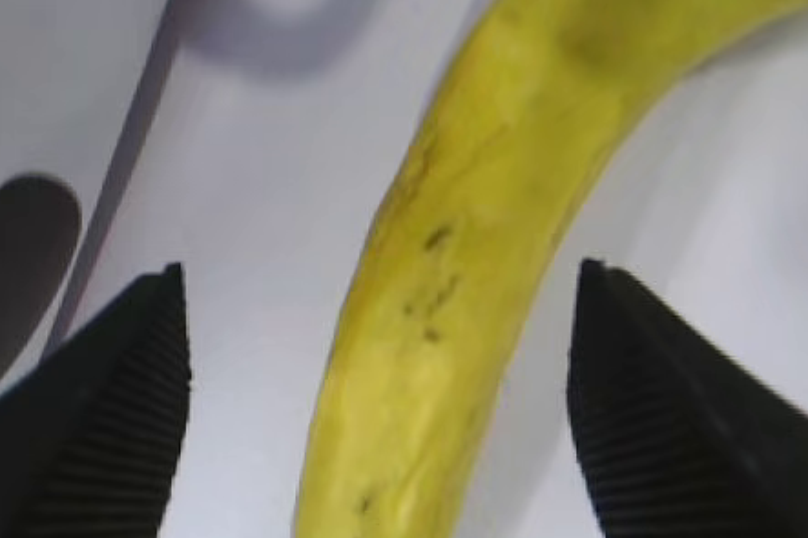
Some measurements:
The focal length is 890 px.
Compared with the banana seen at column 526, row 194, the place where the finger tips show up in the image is lower.
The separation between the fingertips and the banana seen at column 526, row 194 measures 1.5 inches.
